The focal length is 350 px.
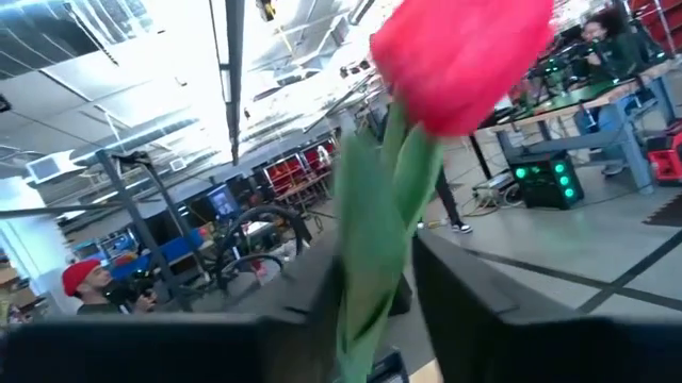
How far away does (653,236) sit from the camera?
2.075 metres

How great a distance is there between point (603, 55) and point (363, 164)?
140.21 inches

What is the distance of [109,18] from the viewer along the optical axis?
2210 mm

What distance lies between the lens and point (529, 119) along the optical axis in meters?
3.011

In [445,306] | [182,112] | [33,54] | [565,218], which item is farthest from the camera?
[182,112]

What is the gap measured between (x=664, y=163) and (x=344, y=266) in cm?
331.1

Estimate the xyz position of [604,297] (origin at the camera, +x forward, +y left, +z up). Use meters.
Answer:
(1.817, -1.413, -0.581)

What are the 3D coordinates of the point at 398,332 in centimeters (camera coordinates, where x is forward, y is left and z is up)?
(240.6, -41.0, -100.8)

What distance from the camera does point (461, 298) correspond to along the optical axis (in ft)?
0.235

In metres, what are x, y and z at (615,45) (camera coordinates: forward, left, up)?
(2.711, -2.193, 1.139)

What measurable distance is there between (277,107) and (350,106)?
3.496 ft

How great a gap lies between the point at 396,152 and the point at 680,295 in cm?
226.5

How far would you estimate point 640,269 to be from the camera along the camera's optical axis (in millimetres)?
1872

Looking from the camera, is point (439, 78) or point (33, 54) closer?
point (439, 78)

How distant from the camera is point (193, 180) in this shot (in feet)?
14.863

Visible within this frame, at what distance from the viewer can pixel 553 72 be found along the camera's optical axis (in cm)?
307.6

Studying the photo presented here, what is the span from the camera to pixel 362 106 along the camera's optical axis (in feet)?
16.904

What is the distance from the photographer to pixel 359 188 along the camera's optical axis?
8.4cm

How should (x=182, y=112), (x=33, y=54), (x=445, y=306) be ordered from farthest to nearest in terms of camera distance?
(x=182, y=112) → (x=33, y=54) → (x=445, y=306)

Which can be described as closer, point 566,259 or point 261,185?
point 566,259

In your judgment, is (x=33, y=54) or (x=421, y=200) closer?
(x=421, y=200)

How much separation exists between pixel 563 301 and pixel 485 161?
240.7cm

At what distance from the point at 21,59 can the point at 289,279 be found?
2.971 meters
